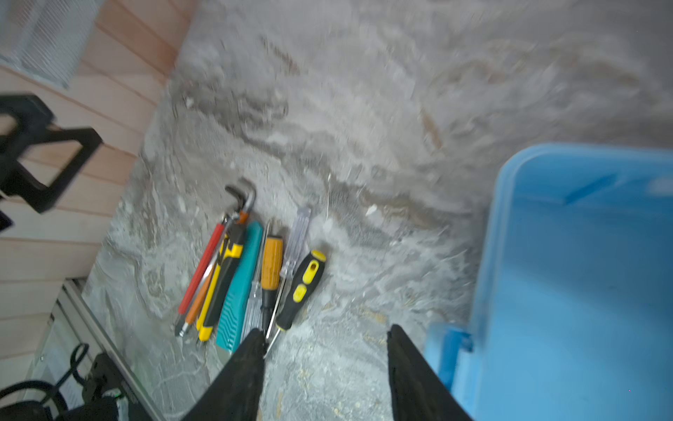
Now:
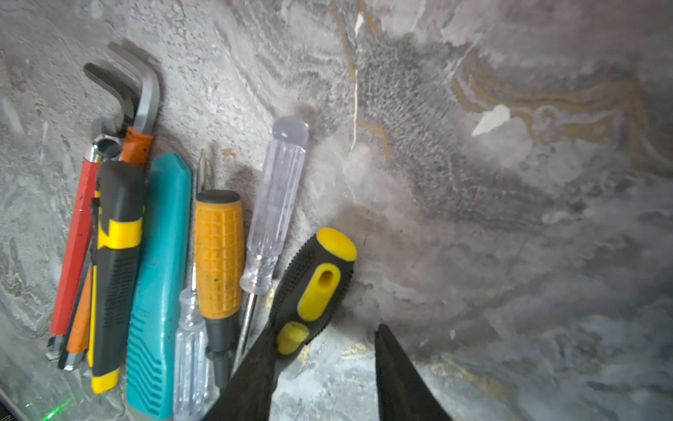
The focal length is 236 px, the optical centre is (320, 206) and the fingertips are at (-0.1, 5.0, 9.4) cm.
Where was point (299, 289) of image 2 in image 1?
[303, 271]
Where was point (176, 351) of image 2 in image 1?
[245, 312]
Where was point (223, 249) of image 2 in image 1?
[274, 257]
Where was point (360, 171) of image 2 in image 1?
[329, 228]
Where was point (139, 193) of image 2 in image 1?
[244, 235]
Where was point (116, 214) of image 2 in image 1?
[236, 241]
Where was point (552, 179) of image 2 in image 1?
[391, 230]
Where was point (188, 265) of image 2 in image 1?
[255, 271]
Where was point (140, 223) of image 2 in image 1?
[242, 247]
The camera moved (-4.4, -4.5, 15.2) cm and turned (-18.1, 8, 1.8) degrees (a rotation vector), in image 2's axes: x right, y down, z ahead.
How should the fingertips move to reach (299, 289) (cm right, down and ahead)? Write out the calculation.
In image 1: (303, 271)
Lens distortion: small
Corrected for the turn = (303, 271) rotated by (18.1, -8, -1.8) degrees = (271, 196)
Disparity in y = 196 - 289 = -93 px
Pixels from centre = 196 - 206 = -10 px
Depth = (focal length * move down - pixels from centre * move ahead) / disparity = (236 * (-4.5) - (-10) * 15.2) / (-93) = (-1062 - (-152)) / (-93) = -910 / (-93) = 9.8 cm
Right of the camera ~ -0.9 cm
Down from the camera ~ 3.2 cm
From the fingertips = (right, down, depth) - fingertips = (-0.9, 3.2, 9.8) - (-0.1, 5.0, 9.4) = (-0.8, -1.8, 0.4) cm
Would the fingertips close on that exact spot? maybe
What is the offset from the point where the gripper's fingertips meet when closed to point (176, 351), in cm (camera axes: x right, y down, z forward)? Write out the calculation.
In image 1: (245, 312)
Lens distortion: small
Corrected for the turn = (245, 312) rotated by (18.1, -8, -1.8) degrees = (217, 237)
Disparity in y = 237 - 351 = -114 px
Pixels from centre = 237 - 206 = 31 px
Depth = (focal length * move down - pixels from centre * move ahead) / disparity = (236 * (-4.5) - 31 * 15.2) / (-114) = (-1062 - 471.2) / (-114) = -1533.2 / (-114) = 13.4 cm
Right of the camera ~ -8.2 cm
Down from the camera ~ 7.7 cm
From the fingertips = (right, down, depth) - fingertips = (-8.2, 7.7, 13.4) - (-0.1, 5.0, 9.4) = (-8.1, 2.7, 4.0) cm
Would the fingertips close on that exact spot? no
